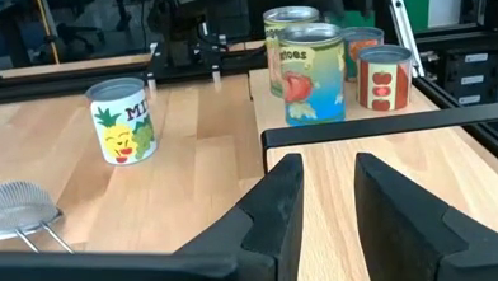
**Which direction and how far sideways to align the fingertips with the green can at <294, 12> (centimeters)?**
The left/right displacement of the green can at <294, 12> relative to the tool tip is 0.5cm left.

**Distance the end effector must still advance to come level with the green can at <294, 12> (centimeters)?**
In the pointing direction, the distance still to close between the jaws and the green can at <294, 12> is 41.9cm.

